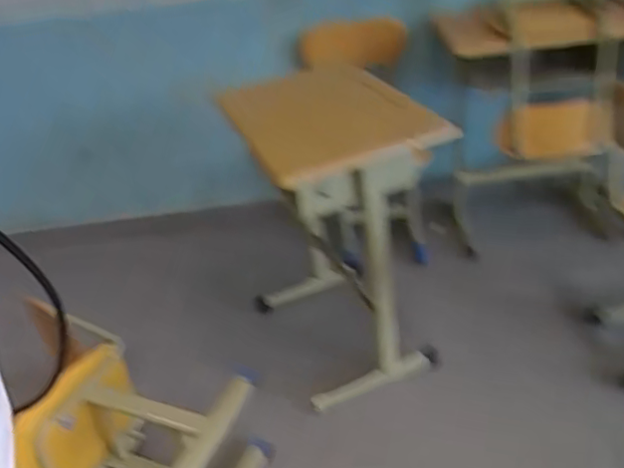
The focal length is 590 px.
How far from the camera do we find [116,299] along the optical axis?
6.362 ft

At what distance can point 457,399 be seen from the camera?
5.815 feet

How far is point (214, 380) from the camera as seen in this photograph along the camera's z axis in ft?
5.752

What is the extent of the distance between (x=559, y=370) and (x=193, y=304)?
115.4 cm

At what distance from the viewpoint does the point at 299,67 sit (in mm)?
1666

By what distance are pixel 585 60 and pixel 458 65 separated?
466mm

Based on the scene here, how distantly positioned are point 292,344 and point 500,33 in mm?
1072

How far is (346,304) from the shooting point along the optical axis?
5.501 ft

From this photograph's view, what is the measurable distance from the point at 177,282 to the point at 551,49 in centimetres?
136.4

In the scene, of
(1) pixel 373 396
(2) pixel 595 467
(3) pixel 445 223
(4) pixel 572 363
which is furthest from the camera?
(3) pixel 445 223

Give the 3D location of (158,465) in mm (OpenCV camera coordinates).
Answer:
(-387, 587, 1508)

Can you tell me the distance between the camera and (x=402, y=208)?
2.080 m

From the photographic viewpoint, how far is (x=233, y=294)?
75.56 inches

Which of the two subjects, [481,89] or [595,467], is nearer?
[595,467]

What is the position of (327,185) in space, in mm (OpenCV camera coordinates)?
(35, -104, 1262)

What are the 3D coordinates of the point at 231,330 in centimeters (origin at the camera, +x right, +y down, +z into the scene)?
(-25.2, 30.1, 185.3)

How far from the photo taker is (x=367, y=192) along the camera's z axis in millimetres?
1350

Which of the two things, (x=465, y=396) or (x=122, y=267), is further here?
(x=122, y=267)

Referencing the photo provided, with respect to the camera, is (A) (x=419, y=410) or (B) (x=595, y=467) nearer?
(B) (x=595, y=467)

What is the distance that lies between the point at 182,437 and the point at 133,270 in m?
0.824

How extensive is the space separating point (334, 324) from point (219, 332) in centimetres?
37.8

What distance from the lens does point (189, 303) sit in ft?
6.308

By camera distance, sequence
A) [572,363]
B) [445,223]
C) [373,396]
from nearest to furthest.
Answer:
[572,363], [373,396], [445,223]
